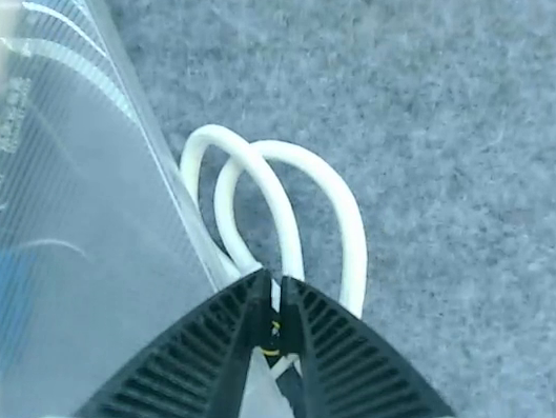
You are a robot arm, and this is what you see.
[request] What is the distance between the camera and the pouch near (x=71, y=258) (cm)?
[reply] ~13.8 centimeters
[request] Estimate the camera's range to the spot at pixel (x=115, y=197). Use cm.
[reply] ~14.2 centimeters
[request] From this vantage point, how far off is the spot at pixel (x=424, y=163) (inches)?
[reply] ~5.8 inches
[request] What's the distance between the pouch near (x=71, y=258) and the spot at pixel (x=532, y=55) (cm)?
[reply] ~15.7 centimeters
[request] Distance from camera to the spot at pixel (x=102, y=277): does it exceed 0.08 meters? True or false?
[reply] true
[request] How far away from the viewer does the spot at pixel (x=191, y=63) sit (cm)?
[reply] ~15.7 centimeters
